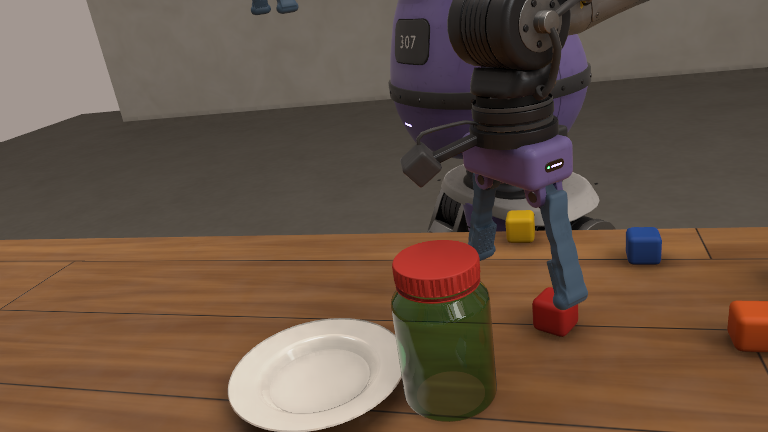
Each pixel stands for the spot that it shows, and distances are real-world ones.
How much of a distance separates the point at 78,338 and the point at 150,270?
0.167 metres

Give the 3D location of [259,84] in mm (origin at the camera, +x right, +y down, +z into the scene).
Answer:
(-1269, -1341, 6058)

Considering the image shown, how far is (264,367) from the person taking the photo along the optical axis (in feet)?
1.854

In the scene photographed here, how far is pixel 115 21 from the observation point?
6.192m

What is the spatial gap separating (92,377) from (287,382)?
0.724 feet

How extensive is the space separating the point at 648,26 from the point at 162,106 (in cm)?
486.5

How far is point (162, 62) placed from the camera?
20.479 ft

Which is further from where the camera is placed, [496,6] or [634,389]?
[634,389]

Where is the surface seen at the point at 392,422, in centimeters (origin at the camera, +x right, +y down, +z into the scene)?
(0.7, 17.1, 49.2)

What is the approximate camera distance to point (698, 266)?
653 millimetres

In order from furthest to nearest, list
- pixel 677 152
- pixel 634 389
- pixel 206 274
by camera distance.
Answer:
pixel 677 152 > pixel 206 274 > pixel 634 389

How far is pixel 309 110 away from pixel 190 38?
1.488 metres

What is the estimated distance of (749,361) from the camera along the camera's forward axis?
19.74 inches

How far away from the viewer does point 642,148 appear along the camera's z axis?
3.417 metres

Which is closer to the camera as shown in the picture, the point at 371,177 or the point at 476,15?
the point at 476,15

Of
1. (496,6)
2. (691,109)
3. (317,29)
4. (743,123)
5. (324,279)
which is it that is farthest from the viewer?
(317,29)

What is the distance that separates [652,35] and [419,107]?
4.625 m

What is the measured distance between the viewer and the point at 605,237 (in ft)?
2.453

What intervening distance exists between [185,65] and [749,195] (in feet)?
17.482

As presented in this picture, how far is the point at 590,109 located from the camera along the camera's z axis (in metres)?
4.379

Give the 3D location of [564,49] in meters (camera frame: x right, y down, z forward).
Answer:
(0.311, -0.287, 1.024)

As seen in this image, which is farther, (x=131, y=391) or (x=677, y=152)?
(x=677, y=152)

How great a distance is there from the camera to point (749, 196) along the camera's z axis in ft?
8.621
